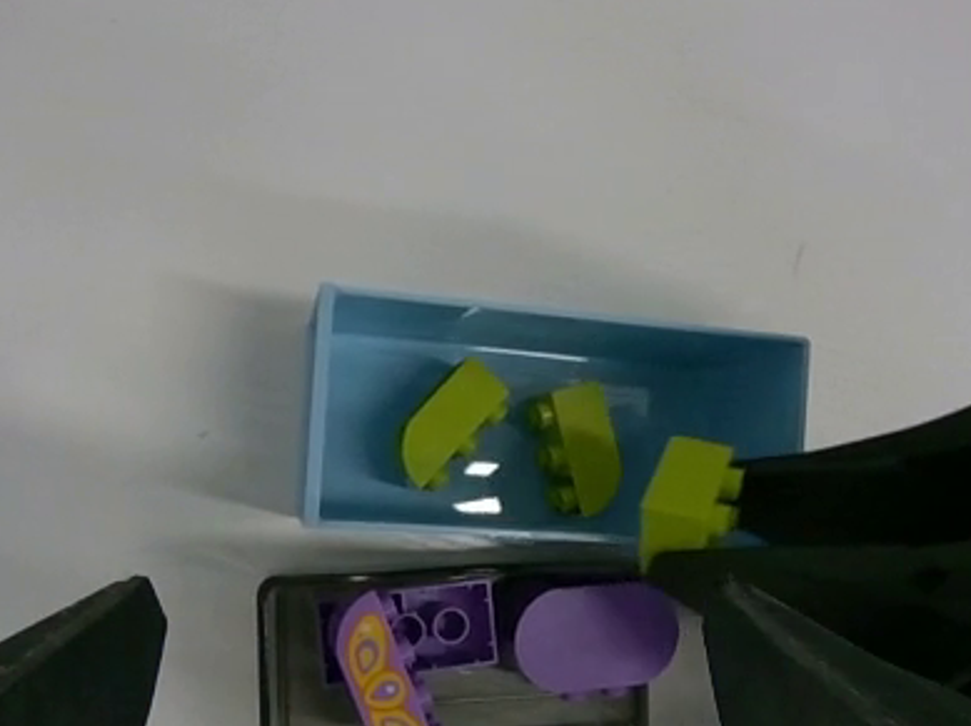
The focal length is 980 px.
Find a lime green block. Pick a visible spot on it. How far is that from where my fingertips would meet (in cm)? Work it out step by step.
Where the fingertips would meet: at (429, 599), depth: about 14.9 cm
Lime green block: at (468, 402), depth: about 34.3 cm
Forward = object depth - fingertip depth = 34.3 - 14.9 = 19.4 cm
Right of the fingertips: about 0.5 cm
Down from the fingertips: about -4.5 cm
Straight-line distance = sqrt(forward^2 + right^2 + down^2) = sqrt(19.4^2 + 0.5^2 + (-4.5)^2) = 19.9 cm
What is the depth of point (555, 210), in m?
0.388
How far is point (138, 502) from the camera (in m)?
0.351
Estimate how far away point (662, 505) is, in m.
0.289
